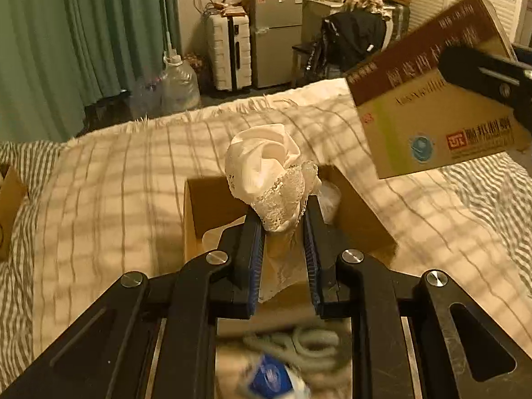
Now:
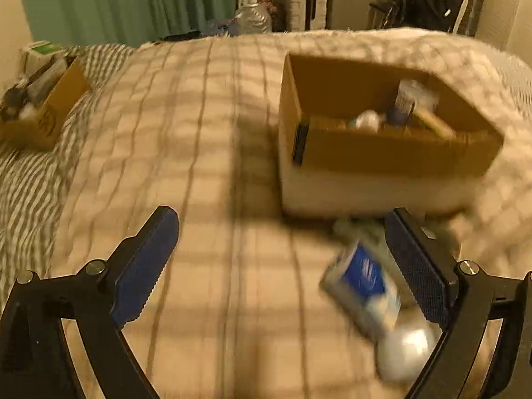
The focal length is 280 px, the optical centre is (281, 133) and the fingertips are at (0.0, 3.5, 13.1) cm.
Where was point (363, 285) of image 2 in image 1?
[268, 389]
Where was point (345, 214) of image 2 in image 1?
[251, 332]
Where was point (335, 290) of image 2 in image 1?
[247, 394]
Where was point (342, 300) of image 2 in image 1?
out of view
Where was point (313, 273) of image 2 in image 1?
[229, 380]
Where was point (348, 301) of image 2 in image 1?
out of view
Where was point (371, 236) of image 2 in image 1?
[278, 344]
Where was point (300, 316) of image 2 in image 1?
out of view
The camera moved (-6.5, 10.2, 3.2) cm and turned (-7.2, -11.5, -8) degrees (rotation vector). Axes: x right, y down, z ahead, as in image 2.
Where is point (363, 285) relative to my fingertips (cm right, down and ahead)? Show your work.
Same point in image 1: (268, 389)
Lens distortion: too large to triangulate
Estimated depth: about 17.7 cm
Right of the camera: about 6.0 cm
Down from the camera: about 11.2 cm
Offset = (right, down, depth) - fingertips = (6.0, 11.2, 17.7) - (0.0, 3.5, 13.1) = (6.0, 7.7, 4.6) cm
Between the fingers? no
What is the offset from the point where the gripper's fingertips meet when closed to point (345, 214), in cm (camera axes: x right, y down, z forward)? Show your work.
Same point in image 1: (251, 332)
Lens distortion: too large to triangulate
Estimated depth: about 23.8 cm
Right of the camera: about 5.7 cm
Down from the camera: about 7.3 cm
Offset = (right, down, depth) - fingertips = (5.7, 7.3, 23.8) - (0.0, 3.5, 13.1) = (5.7, 3.8, 10.7) cm
Between the fingers? no
